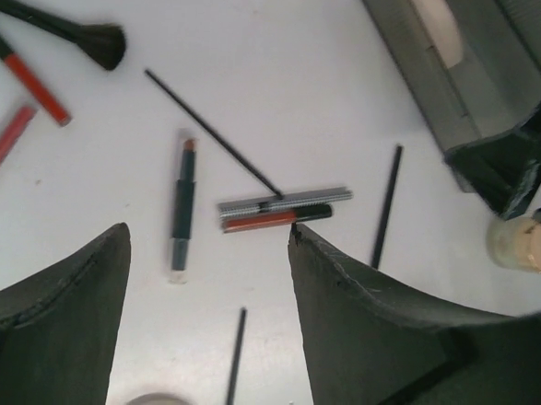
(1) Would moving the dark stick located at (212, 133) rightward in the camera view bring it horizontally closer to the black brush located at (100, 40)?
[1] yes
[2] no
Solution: 2
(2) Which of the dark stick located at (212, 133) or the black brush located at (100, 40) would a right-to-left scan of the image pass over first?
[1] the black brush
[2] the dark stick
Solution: 2
